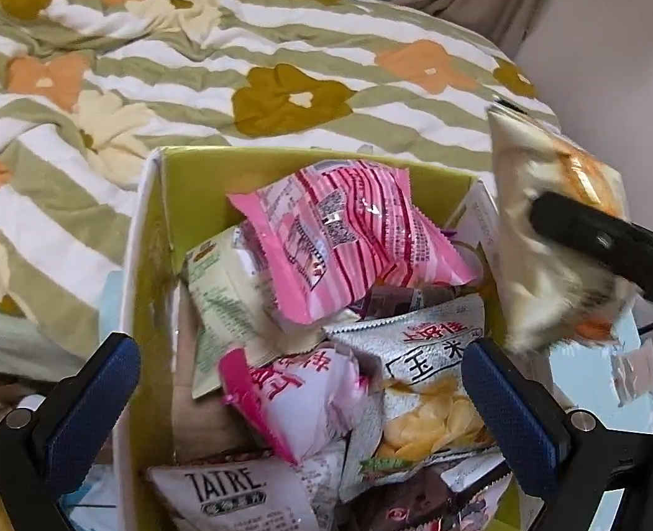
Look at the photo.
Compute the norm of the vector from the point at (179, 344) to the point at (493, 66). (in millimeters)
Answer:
1168
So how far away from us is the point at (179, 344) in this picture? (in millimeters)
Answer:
275
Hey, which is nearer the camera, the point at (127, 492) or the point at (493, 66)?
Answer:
point at (127, 492)
